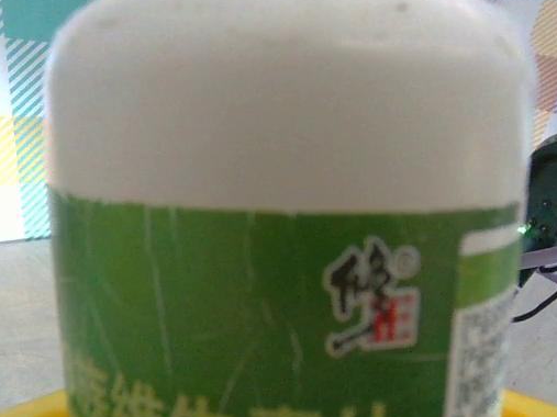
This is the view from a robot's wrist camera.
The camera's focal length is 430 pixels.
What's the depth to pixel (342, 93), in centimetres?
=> 4.8 cm, roughly.
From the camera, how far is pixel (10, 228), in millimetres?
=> Maybe 560 mm.
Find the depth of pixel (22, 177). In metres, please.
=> It's 0.544 m away.
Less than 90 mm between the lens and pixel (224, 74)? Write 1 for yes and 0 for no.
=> 1
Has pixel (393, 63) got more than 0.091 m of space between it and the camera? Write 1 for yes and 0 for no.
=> 0
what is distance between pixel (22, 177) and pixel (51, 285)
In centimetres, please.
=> Close to 15.2 cm.
